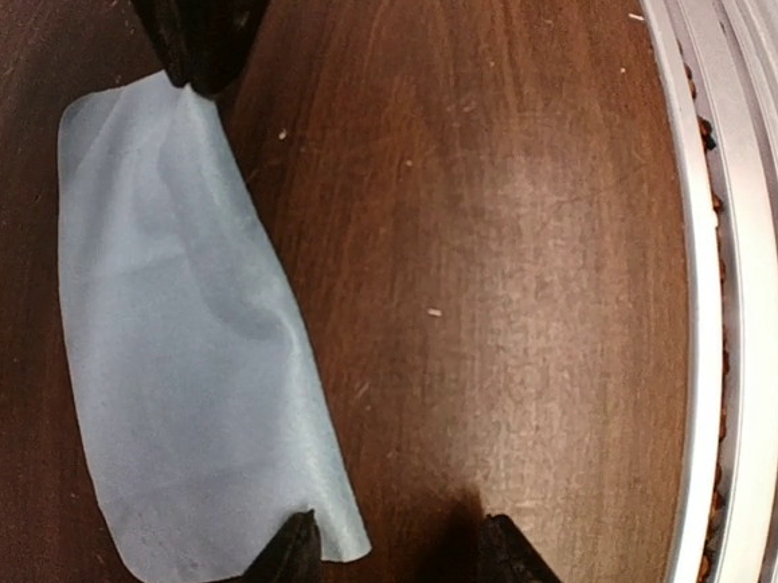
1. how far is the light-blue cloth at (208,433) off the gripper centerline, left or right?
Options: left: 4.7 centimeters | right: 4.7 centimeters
left: 4.7 centimeters
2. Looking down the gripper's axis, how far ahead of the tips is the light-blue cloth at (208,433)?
1.6 centimeters.
